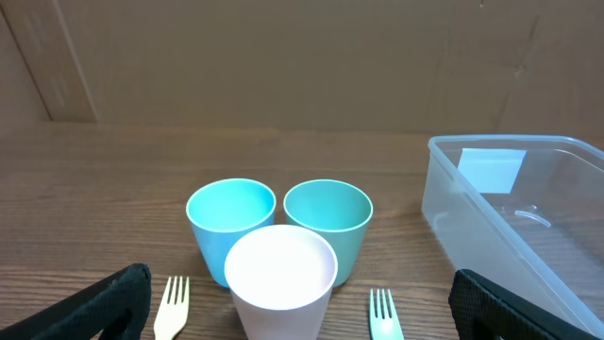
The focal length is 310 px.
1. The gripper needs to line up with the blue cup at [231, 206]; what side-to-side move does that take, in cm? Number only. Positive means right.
-7.0
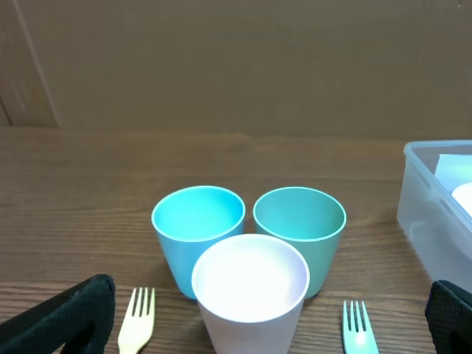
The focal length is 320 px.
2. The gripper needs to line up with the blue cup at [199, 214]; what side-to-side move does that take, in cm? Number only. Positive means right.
-7.0
